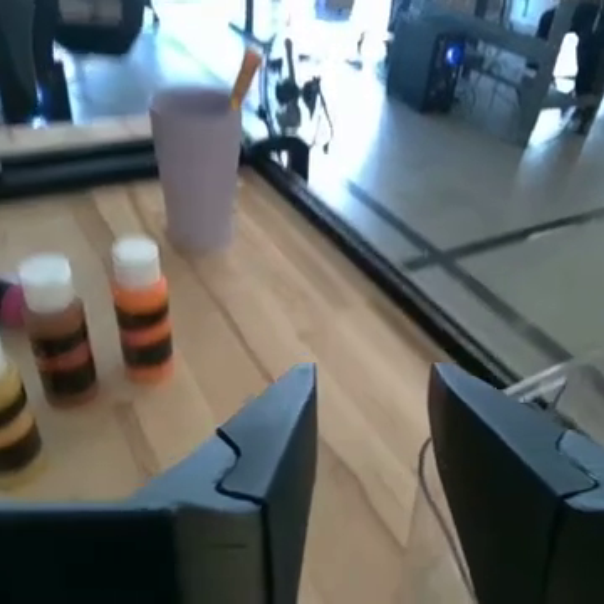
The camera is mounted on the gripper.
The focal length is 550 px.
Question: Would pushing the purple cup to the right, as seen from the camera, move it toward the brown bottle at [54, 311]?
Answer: no

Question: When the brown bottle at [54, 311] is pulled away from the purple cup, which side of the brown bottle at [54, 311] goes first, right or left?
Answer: left

